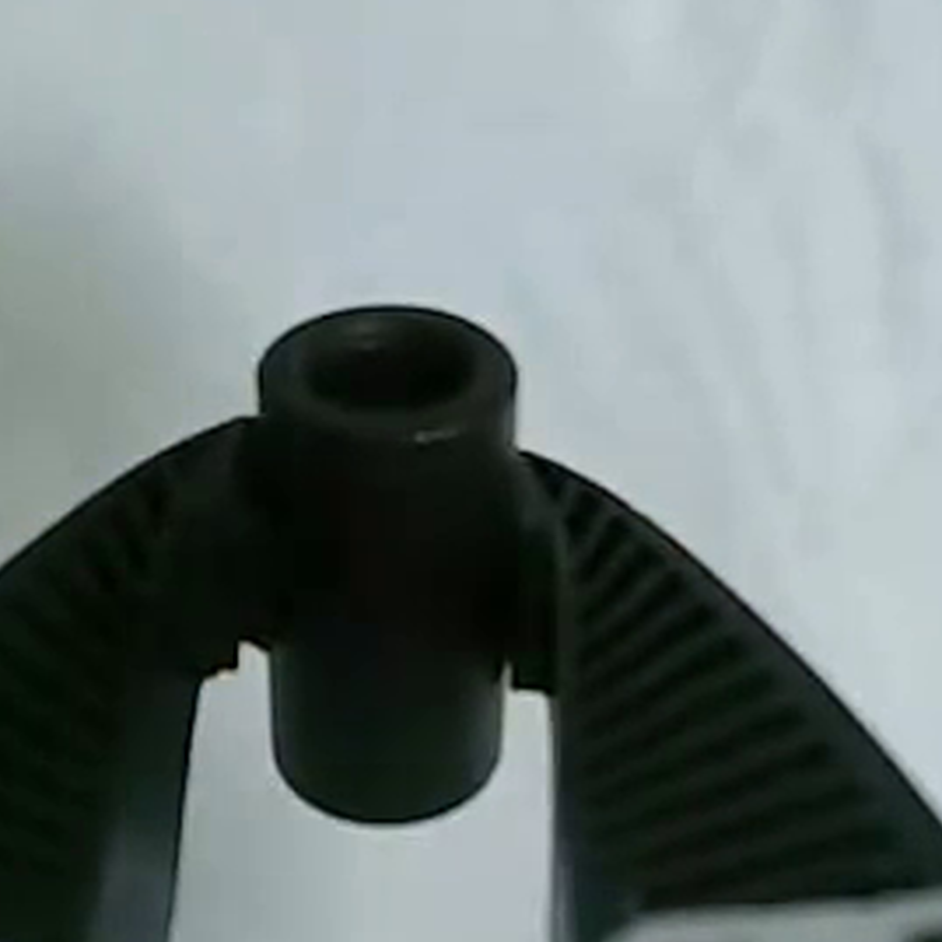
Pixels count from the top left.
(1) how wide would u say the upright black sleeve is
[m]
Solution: 0.021 m
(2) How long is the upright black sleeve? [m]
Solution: 0.044 m
